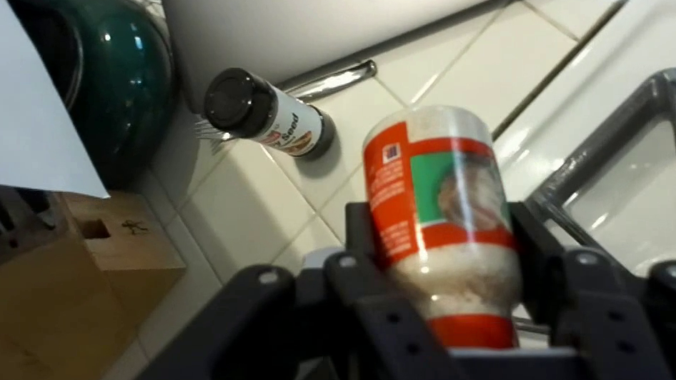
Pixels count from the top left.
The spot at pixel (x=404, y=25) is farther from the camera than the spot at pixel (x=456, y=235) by 261 millimetres.
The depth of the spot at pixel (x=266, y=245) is 459 millimetres.
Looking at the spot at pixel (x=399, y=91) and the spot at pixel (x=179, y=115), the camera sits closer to the spot at pixel (x=399, y=91).
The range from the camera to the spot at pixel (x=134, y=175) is 542 millimetres.
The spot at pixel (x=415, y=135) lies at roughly 161 millimetres from the camera.
